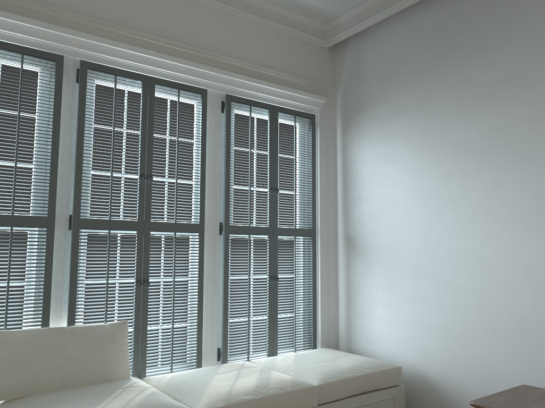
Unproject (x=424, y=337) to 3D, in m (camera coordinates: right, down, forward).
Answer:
(1.04, 0.91, 3.24)

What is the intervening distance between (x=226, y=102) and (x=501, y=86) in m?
1.83

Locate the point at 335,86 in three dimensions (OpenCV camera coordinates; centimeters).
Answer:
(55, -103, 414)

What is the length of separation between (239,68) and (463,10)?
160 cm

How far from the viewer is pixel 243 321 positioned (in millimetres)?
3375

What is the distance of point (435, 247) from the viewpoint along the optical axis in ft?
10.6

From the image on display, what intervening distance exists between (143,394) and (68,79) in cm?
187

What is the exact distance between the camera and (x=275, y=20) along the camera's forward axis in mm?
3785

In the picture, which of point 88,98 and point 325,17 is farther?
point 325,17

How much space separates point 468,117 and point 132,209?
2243 millimetres

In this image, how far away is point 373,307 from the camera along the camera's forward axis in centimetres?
362

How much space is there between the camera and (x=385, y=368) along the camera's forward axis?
10.3ft

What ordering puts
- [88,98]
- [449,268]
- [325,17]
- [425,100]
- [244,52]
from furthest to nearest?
[325,17] → [244,52] → [425,100] → [449,268] → [88,98]

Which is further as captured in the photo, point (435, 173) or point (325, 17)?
point (325, 17)

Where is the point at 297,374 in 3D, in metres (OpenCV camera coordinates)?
(0.16, 1.08, 2.97)

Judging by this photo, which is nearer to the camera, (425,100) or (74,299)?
(74,299)

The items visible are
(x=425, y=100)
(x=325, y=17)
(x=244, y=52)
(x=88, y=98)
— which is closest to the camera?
(x=88, y=98)

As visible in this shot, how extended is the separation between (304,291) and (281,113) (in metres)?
1.44

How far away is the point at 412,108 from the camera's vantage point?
3.44 m

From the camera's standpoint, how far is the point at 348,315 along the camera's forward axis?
383 cm

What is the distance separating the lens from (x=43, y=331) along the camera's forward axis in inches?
101

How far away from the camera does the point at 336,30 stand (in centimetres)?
401

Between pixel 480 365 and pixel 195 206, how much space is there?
2.08m
